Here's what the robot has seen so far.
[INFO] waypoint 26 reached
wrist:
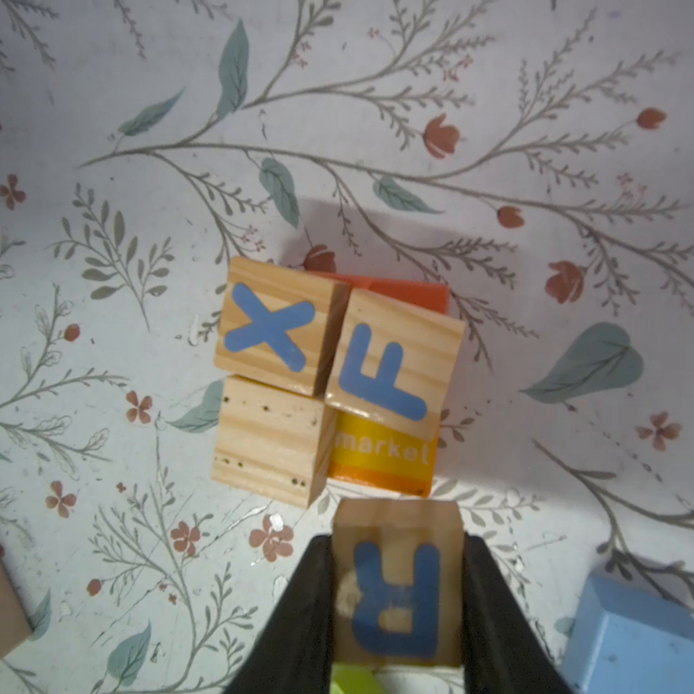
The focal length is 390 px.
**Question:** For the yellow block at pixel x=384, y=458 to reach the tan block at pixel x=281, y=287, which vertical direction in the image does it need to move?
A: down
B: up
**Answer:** B

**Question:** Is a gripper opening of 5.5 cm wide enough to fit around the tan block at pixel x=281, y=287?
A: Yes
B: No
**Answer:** A

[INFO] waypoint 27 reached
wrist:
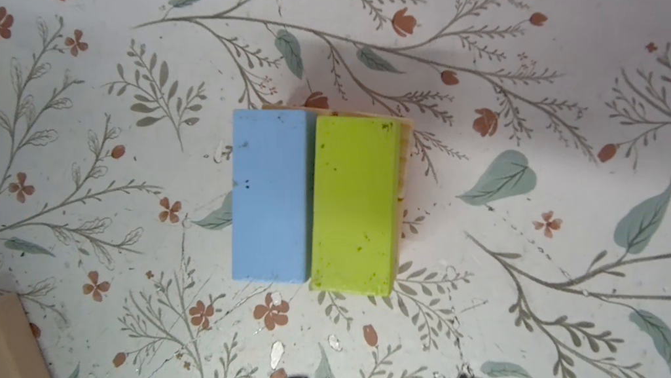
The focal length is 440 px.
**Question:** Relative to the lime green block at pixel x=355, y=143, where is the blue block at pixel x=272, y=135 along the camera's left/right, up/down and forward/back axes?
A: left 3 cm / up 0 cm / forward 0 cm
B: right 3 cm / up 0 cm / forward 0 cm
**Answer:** A

